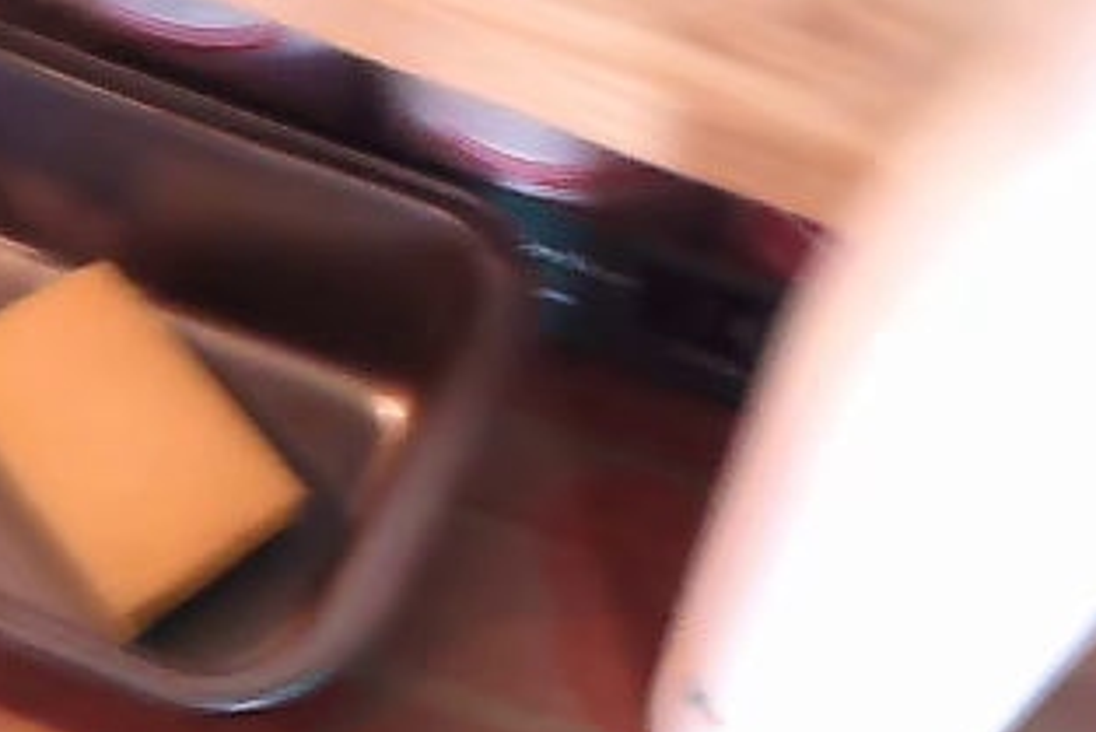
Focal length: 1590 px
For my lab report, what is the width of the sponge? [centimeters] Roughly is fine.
6 centimeters
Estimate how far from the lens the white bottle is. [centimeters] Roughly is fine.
23 centimeters
